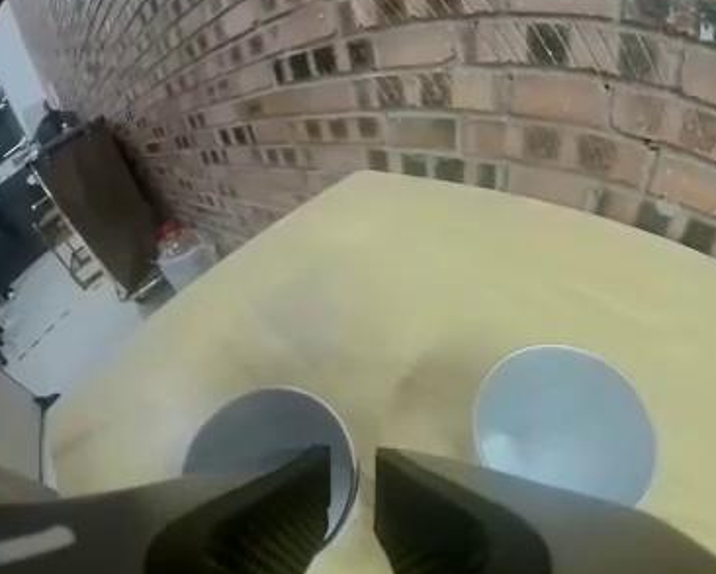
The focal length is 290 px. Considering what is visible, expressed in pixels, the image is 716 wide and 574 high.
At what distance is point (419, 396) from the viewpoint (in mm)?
203

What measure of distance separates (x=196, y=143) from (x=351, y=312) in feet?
3.05

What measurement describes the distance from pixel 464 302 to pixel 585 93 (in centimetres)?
28.2

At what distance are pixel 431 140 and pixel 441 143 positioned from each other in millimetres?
17

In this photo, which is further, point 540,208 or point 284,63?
point 284,63

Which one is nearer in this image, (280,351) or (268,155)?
(280,351)

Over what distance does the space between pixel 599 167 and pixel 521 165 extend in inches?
3.97

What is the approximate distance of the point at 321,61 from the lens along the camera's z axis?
1.408ft

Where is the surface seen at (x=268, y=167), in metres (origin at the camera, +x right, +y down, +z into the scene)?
(-0.224, -0.304, 0.708)

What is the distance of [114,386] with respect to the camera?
0.25 m

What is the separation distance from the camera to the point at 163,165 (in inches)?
45.68

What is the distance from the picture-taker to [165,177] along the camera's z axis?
124.2cm

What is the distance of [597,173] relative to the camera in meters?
0.30

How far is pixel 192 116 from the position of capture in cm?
76.6

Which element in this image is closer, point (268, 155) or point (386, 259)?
point (386, 259)

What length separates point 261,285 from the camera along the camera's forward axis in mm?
331

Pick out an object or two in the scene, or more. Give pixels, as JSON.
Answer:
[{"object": "grey-blue cup", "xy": [241, 439]}, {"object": "white cup", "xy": [564, 424]}]

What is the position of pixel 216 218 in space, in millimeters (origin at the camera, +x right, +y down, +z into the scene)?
(-587, -289, 1149)
